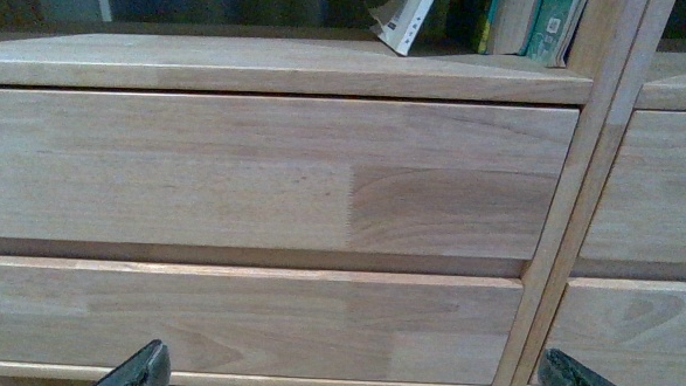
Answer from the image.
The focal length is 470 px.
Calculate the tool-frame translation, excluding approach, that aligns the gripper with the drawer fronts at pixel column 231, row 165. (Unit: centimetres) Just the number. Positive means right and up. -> (-7.2, -5.0)
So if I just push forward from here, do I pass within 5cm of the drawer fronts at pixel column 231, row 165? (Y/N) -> N.
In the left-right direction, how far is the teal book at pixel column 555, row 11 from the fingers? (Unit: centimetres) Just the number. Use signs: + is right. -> 18.7
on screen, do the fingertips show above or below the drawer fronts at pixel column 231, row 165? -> Below.
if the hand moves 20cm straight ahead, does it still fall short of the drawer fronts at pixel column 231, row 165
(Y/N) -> Y.
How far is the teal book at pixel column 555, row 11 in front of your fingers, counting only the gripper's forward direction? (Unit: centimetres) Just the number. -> 34.3
